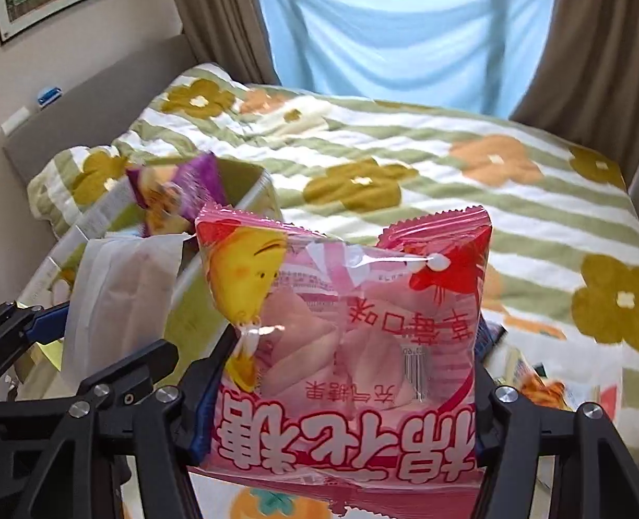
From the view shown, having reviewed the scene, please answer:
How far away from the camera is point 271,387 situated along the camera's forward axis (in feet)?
0.258

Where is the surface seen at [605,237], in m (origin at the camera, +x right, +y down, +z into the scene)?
(0.663, -0.045, 0.523)

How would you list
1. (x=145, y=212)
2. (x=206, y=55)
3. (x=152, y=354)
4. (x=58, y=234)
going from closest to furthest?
1. (x=152, y=354)
2. (x=145, y=212)
3. (x=58, y=234)
4. (x=206, y=55)

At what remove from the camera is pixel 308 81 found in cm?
137.2

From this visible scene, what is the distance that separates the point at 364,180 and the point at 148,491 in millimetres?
769

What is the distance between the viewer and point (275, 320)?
83 millimetres

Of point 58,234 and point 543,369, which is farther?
point 58,234

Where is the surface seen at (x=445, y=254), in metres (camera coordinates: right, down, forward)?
(0.035, -0.001, 0.084)

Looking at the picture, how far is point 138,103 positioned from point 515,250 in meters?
1.446

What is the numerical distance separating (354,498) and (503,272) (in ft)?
1.896

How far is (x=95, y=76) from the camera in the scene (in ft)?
3.011

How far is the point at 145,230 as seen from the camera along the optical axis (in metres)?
0.299

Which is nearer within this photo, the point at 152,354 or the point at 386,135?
the point at 152,354

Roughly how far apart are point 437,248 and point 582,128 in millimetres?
1246

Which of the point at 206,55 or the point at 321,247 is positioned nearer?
the point at 321,247

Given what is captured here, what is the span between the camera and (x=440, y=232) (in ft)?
0.311

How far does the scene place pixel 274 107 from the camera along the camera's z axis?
1.082 meters

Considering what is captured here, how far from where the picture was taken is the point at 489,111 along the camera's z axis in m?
1.107

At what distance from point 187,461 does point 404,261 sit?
8.0cm

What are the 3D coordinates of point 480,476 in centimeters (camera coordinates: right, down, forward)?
(4.4, 6.1, 6.6)

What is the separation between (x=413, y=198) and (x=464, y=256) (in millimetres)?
655

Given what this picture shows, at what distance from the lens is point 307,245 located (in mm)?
89

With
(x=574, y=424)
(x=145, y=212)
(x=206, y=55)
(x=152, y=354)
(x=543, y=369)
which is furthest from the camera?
(x=206, y=55)
